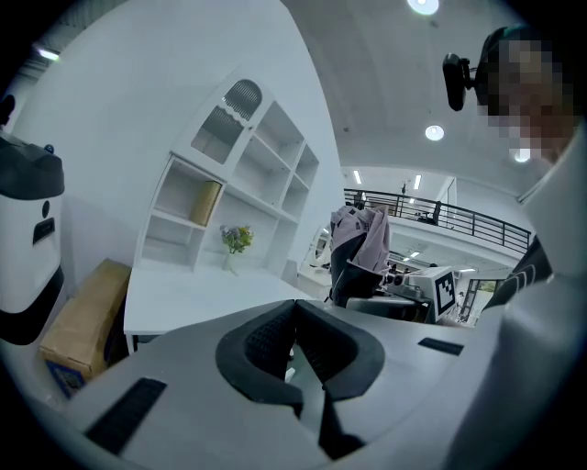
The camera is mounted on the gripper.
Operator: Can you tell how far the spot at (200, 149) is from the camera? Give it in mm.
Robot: 510 mm
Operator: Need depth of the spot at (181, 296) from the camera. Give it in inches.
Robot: 16.8 in
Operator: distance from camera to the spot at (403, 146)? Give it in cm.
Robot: 357.9 cm
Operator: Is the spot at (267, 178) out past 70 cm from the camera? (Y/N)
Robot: Y
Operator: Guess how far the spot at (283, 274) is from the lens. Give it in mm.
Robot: 1618 mm
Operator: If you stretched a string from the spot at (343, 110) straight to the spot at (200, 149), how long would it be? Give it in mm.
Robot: 5387 mm
